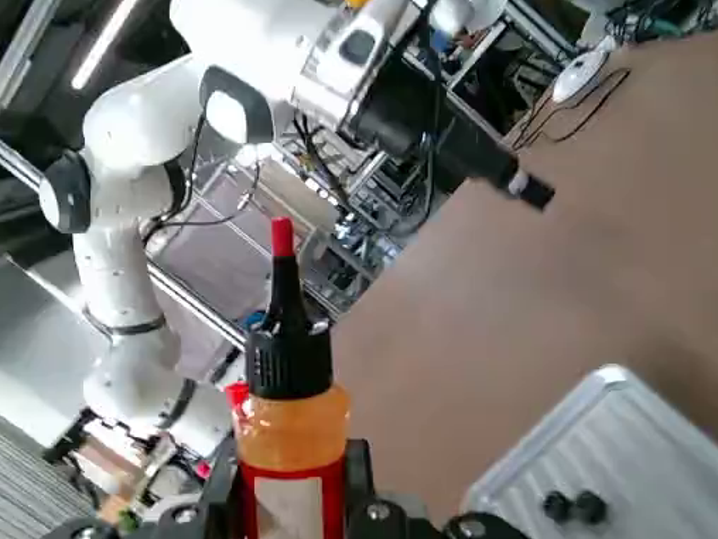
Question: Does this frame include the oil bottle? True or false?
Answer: True

